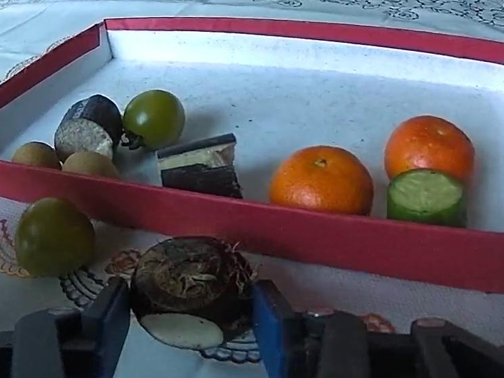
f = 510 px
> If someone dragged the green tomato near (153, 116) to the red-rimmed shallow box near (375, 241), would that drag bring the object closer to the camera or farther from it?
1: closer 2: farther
1
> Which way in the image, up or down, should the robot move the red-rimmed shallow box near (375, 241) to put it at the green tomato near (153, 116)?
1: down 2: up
2
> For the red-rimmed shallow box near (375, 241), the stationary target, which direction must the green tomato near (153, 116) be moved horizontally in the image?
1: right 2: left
1
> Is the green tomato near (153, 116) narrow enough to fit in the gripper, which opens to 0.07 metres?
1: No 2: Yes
2
